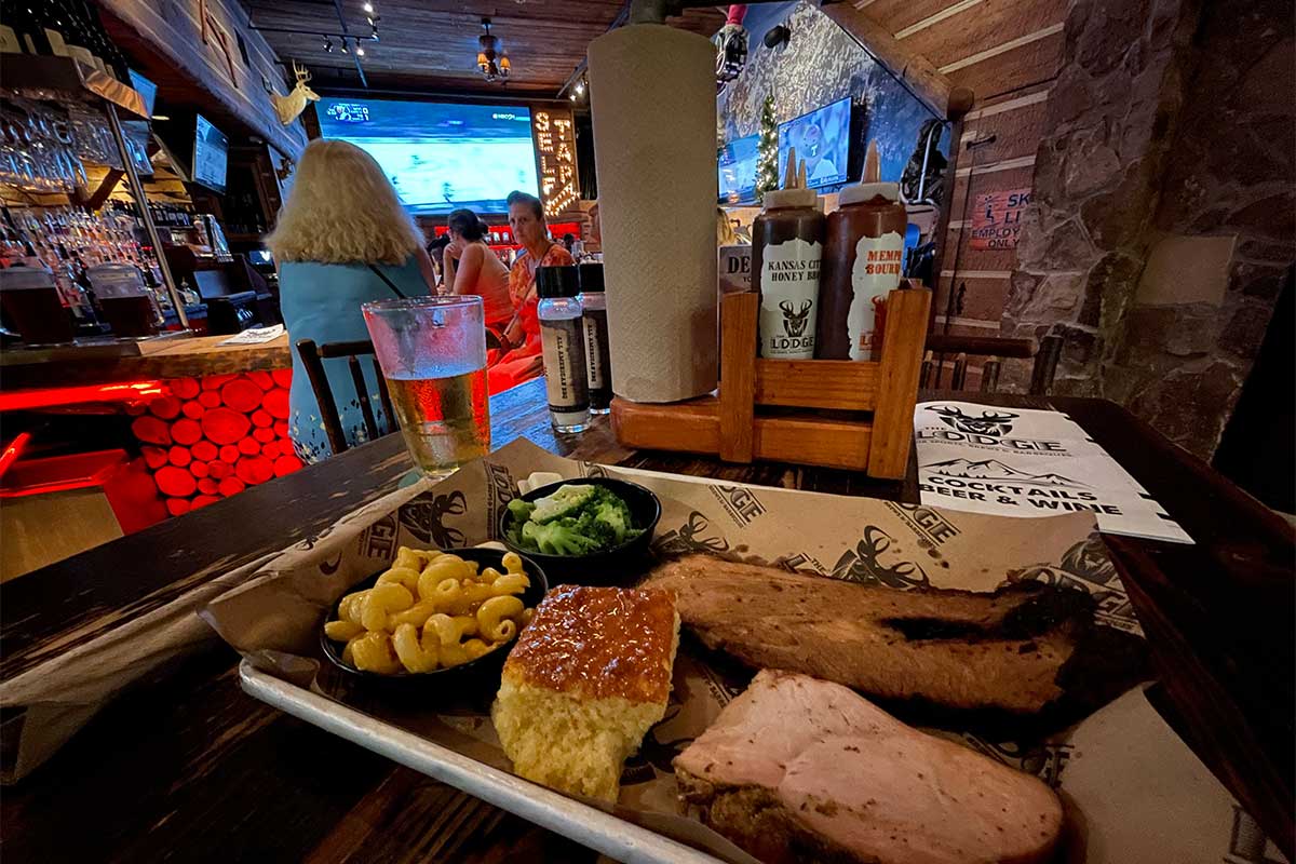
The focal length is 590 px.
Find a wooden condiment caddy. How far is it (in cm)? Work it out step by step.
Location: (809, 388)
Edges: (611, 427), (915, 382)
Size in the image = √((915 − 611)² + (427 − 382)²) = 307 px
Actual size ≈ 21.5 cm
Distance = focal length × actual size ÷ size in the image = 590 × 21.5 ÷ 307 = 41.3 cm
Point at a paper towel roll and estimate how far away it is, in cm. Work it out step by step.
Location: (657, 206)
Edges: (649, 25), (665, 401)
Size in the image = √((665 − 649)² + (401 − 25)²) = 376 px
Actual size ≈ 27.9 cm
Distance = focal length × actual size ÷ size in the image = 590 × 27.9 ÷ 376 = 43.8 cm
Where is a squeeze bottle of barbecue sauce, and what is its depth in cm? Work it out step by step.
Location: (860, 267)
Edges: (844, 358), (875, 143)
Size in the image = √((875 − 844)² + (358 − 143)²) = 217 px
Actual size ≈ 14.3 cm
Distance = focal length × actual size ÷ size in the image = 590 × 14.3 ÷ 217 = 38.9 cm
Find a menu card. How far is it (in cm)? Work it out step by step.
Location: (1028, 469)
Edges: (914, 433), (1191, 539)
Size in the image = √((1191 − 914)² + (539 − 433)²) = 297 px
Actual size ≈ 20.4 cm
Distance = focal length × actual size ÷ size in the image = 590 × 20.4 ÷ 297 = 40.5 cm
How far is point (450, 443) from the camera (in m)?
0.45
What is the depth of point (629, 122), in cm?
42.3
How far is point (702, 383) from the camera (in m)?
0.48
